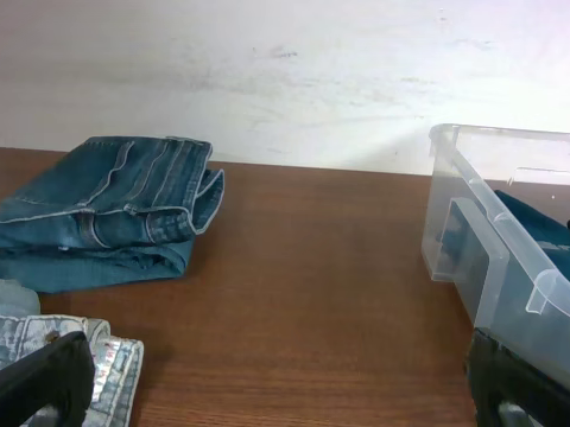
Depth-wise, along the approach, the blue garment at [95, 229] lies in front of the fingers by 9 inches.
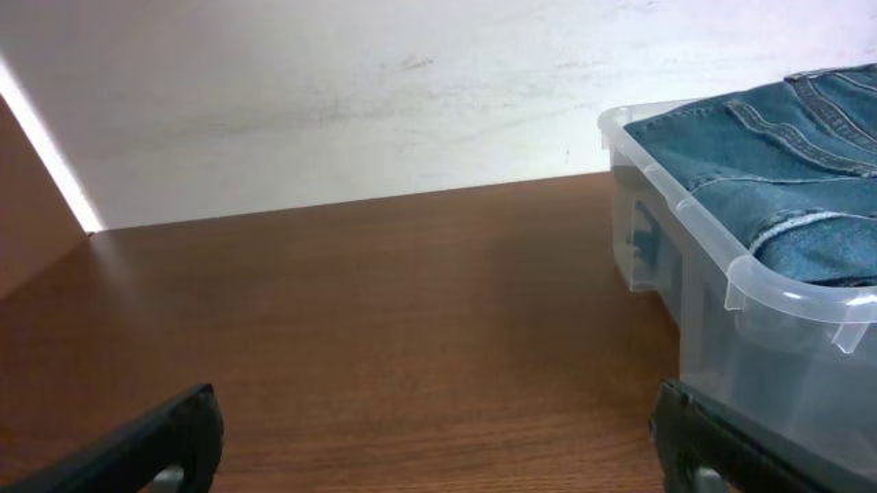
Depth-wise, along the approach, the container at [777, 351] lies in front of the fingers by 3 inches.
